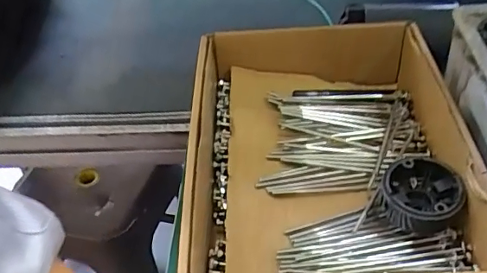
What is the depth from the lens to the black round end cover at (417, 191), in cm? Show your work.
Edge pixels: (379, 196), (466, 195)
Physical size across the view ≈ 8.2 cm
Size in pixels = √((466 - 379)² + (196 - 195)²) = 87 px
Focal length ≈ 500 px
Depth = focal length · physical size / size in pixels = 500 · 8.2 / 87 = 47.1 cm
